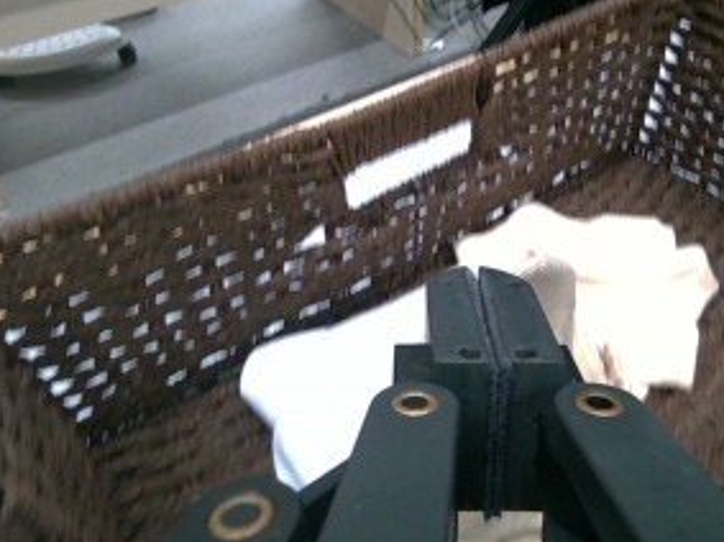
d(the pale peach cloth at pixel column 628, row 295, the white cloth at pixel column 323, row 384) (millimeters) ... 157
the white cloth at pixel column 323, row 384 depth value (millimeters) ... 249
the pale peach cloth at pixel column 628, row 295 distance to camera (millimeters) ... 268
lens-to-pixel column 295, row 517 distance (millimeters) ... 57
depth to pixel column 244, row 129 (millimeters) ... 1529
pixel column 57, row 323 camera depth (millimeters) ... 220
